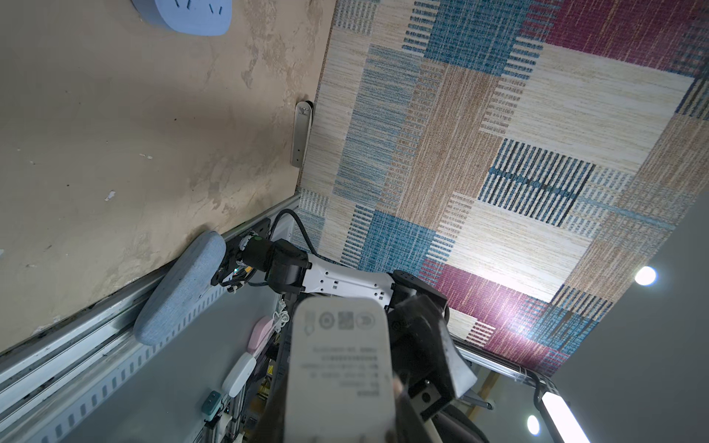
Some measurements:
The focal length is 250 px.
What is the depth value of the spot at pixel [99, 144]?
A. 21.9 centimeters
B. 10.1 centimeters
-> A
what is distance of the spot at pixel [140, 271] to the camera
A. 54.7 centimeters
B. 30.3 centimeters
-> B
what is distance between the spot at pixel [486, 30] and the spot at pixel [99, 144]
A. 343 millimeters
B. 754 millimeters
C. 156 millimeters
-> B
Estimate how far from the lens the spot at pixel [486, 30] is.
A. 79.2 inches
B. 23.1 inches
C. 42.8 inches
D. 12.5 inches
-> B
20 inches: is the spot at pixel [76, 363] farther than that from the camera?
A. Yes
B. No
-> B
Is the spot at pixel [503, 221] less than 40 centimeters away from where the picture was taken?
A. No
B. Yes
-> A
